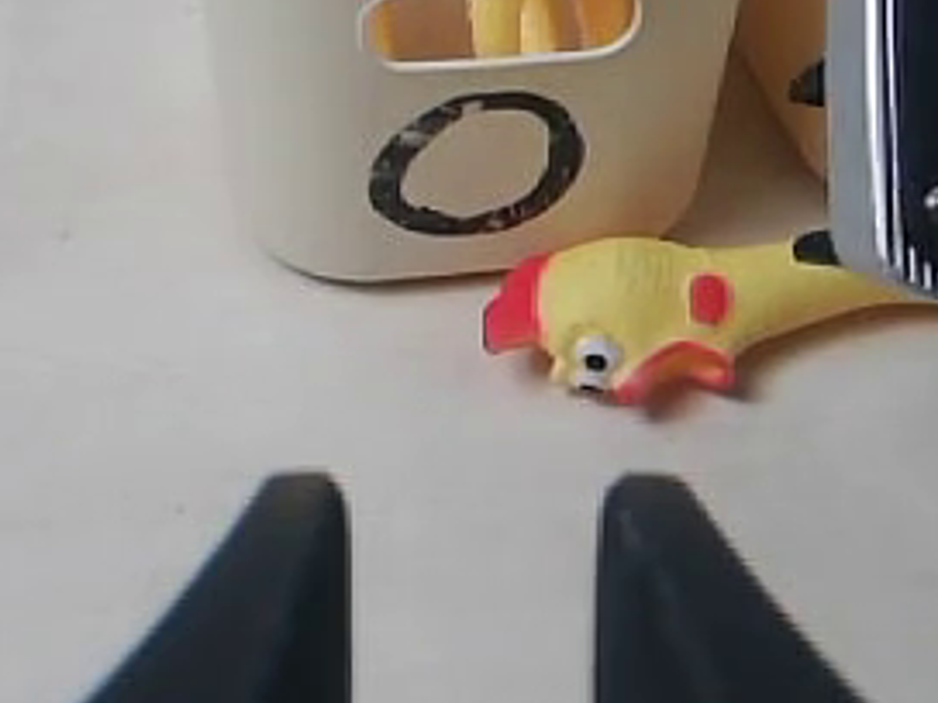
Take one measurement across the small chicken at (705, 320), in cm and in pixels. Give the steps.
Real size ≈ 4.0 cm
Edge pixels: (705, 249), (705, 384)
Size in the image = 384 − 249 = 135 px
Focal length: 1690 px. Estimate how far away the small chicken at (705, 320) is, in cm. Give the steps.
Distance = focal length × real size ÷ size in the image = 1690 × 4.0 ÷ 135 = 50.1 cm
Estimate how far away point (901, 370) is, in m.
0.521
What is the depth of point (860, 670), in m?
0.437
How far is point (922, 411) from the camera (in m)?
0.507
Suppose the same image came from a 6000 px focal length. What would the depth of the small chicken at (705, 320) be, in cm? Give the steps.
Distance = focal length × real size ÷ size in the image = 6000 × 4.0 ÷ 135 = 177.8 cm
